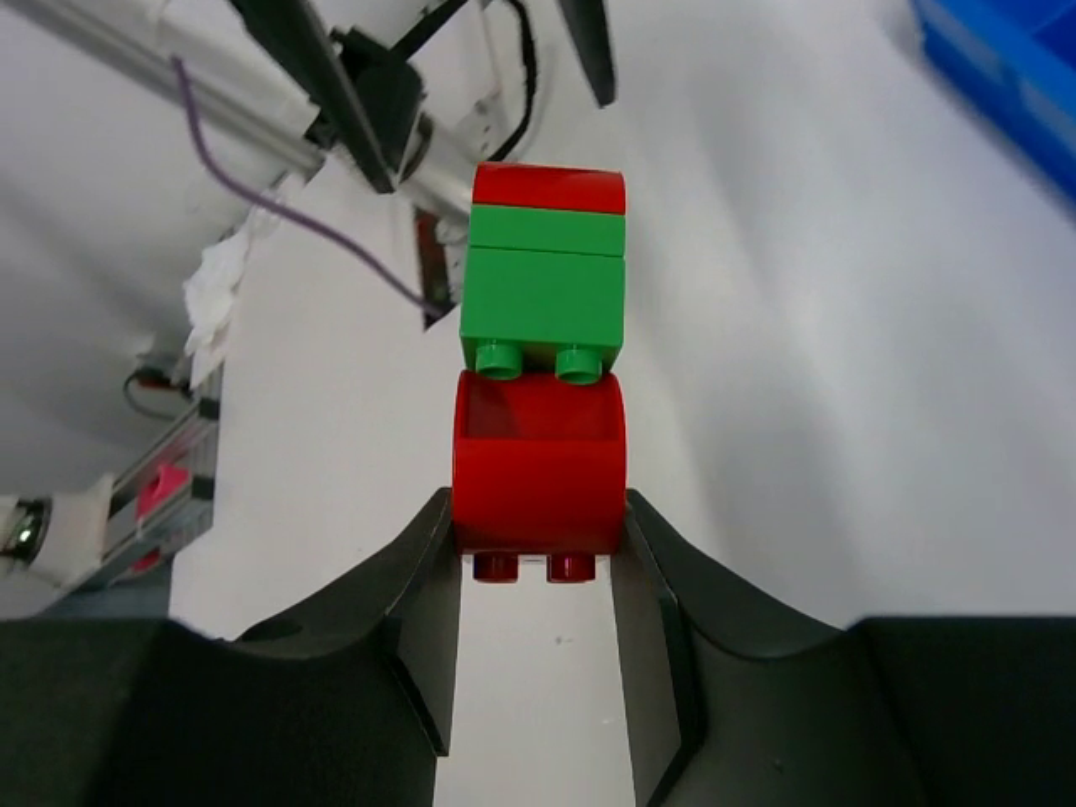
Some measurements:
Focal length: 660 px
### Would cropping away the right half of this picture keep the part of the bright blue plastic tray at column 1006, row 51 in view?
no

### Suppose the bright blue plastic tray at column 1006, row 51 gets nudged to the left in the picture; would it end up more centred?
yes

